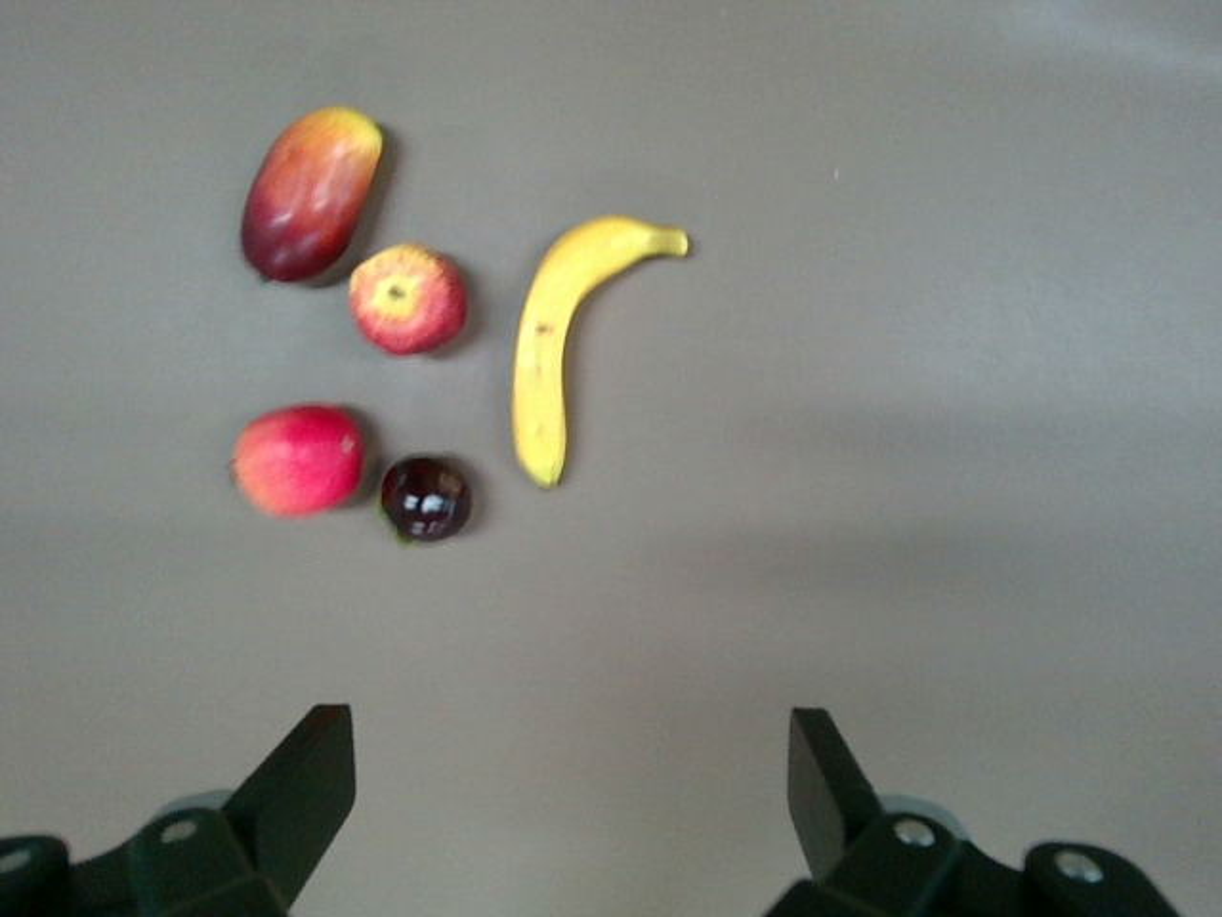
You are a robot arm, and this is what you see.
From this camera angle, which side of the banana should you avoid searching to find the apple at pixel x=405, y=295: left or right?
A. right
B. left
A.
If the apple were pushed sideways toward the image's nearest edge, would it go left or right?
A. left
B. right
A.
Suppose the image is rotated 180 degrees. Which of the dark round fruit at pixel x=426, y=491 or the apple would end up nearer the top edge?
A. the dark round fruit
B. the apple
A.
